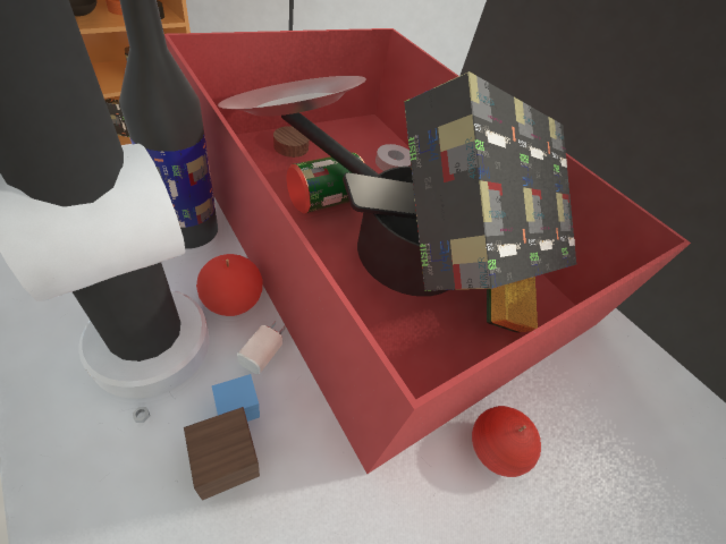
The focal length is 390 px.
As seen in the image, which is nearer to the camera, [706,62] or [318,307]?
[318,307]

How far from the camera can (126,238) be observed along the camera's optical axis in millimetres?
262

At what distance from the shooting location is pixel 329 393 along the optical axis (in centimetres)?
40.4

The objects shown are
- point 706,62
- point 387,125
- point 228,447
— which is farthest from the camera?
point 387,125

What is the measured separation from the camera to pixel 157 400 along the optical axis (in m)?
0.391

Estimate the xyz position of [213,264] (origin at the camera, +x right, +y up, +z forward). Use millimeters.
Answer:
(-166, 8, 431)

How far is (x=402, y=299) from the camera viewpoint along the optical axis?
1.725 feet

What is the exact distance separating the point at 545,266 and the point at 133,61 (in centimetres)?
44.1

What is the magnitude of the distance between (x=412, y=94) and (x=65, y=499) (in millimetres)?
744

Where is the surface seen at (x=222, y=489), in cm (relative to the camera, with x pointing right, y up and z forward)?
(-12.3, -19.1, 34.2)

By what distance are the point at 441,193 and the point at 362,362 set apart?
15.3 cm

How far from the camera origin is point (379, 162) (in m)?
0.711

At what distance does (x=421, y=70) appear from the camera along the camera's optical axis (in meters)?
0.691

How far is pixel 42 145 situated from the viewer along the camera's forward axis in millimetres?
217

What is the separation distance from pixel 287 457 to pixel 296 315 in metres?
0.139

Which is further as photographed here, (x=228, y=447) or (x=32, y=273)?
(x=228, y=447)

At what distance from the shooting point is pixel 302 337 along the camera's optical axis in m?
0.424
